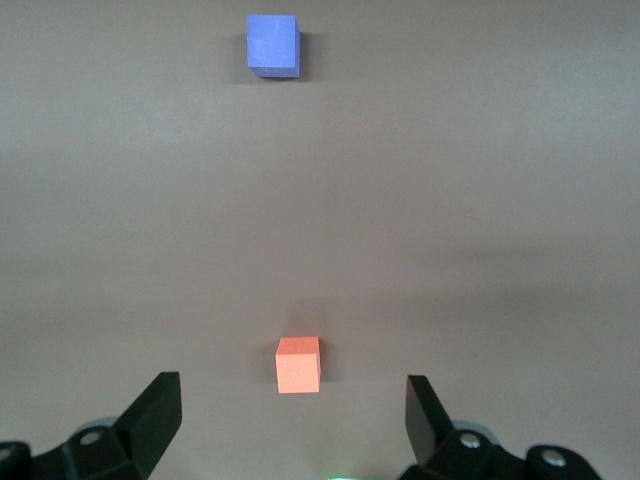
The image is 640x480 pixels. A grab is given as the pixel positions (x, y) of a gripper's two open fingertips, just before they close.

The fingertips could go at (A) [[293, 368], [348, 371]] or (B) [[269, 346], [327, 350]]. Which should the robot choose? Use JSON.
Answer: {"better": "B", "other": "finger_hits_object"}

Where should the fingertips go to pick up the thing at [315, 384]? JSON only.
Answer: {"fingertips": [[273, 363], [325, 363]]}

